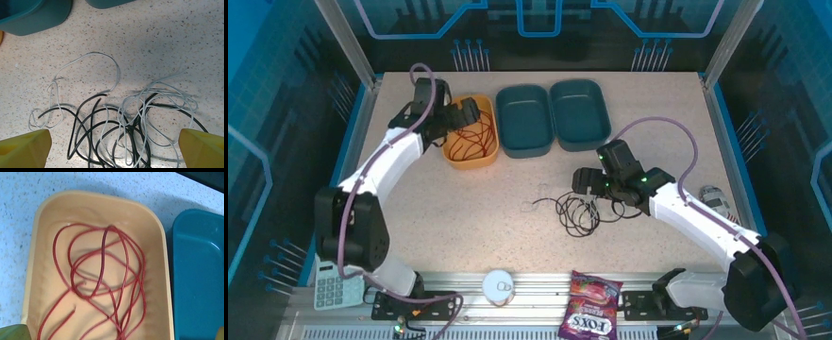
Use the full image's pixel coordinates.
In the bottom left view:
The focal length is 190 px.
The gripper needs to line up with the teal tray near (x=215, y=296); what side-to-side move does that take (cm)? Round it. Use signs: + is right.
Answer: 16
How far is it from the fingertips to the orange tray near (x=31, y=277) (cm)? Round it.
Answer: 13
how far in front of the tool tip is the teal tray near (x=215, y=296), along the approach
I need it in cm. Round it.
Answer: 20
